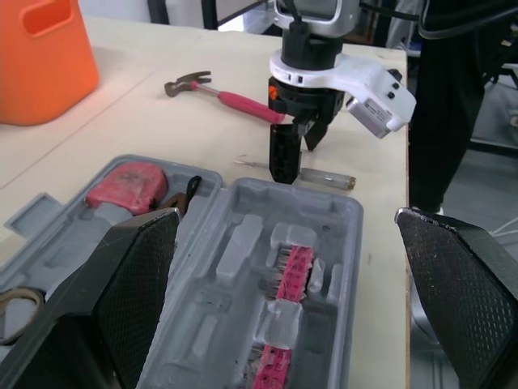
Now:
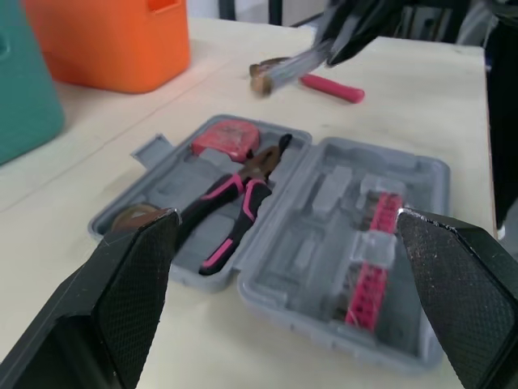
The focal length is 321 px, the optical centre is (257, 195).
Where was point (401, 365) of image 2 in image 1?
out of view
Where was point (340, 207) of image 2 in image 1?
[249, 267]
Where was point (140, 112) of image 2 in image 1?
[36, 149]
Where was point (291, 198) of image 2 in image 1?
[193, 264]
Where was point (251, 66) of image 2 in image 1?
[166, 85]
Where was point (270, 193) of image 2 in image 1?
[172, 257]
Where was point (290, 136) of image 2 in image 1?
[199, 179]
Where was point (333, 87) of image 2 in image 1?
[253, 108]
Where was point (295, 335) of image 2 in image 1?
out of view
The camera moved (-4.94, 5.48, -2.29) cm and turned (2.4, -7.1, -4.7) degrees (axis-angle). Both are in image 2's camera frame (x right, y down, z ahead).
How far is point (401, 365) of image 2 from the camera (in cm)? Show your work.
In image 1: out of view, so can't triangulate
Depth ≈ 15.9 cm
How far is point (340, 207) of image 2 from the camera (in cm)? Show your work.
In image 1: (249, 267)
Lens distortion: small
With the camera's turn undone = (249, 267) rotated by (-2.4, 7.1, 4.7) degrees = (282, 282)
Parallax in y = 282 - 207 = 75 px
Pixels from centre = 282 - 195 = 87 px
Depth = (focal length * move down - pixels from centre * move ahead) / parallax = (321 * 5.48 - 87 * (-2.29)) / 75 = (1759.08 - (-199.23)) / 75 = 1958.31 / 75 = 26.1 cm
